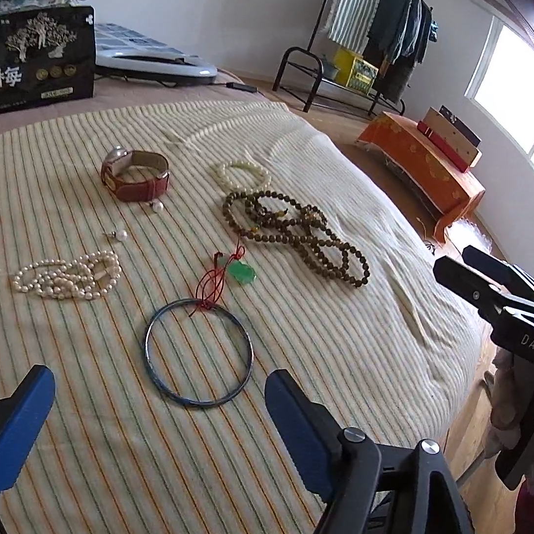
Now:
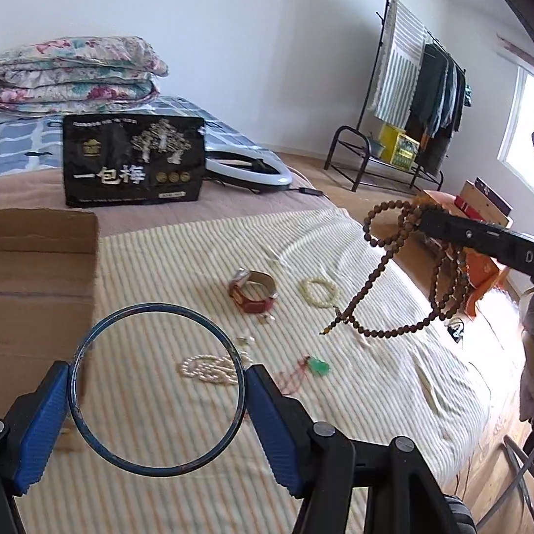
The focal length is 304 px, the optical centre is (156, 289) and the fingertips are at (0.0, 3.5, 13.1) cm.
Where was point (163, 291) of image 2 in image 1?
[15, 190]
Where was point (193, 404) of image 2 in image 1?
[22, 331]
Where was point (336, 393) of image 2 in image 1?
[266, 310]
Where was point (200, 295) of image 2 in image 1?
[63, 189]
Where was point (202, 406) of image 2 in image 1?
[36, 333]
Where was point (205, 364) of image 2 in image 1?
[47, 272]
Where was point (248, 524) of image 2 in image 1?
[111, 520]
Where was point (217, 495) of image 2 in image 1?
[59, 479]
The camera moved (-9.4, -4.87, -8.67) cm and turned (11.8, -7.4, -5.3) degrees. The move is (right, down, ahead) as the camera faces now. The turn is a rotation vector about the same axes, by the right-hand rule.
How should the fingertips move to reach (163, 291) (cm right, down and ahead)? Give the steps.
In image 1: (15, 190)
Lens distortion: too large to triangulate
Estimated depth ≈ 34.9 cm
Right of the camera = (x - centre x) * depth / focal length = (163 - 156) * 34.9 / 304 = 0.8 cm
Down from the camera = (y - centre y) * depth / focal length = (291 - 289) * 34.9 / 304 = 0.2 cm
From the fingertips = (right, down, depth) - fingertips = (0.8, 0.2, 34.9) - (0.0, 3.5, 13.1) = (0.8, -3.3, 21.8) cm
Between the fingers? no
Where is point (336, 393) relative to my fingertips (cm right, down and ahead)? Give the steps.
In image 1: (266, 310)
Lens distortion: too large to triangulate
Estimated depth ≈ 26.8 cm
Right of the camera ≈ 19.1 cm
Down from the camera ≈ 11.1 cm
From the fingertips = (right, down, depth) - fingertips = (19.1, 11.1, 26.8) - (0.0, 3.5, 13.1) = (19.1, 7.6, 13.7) cm
Between the fingers? no
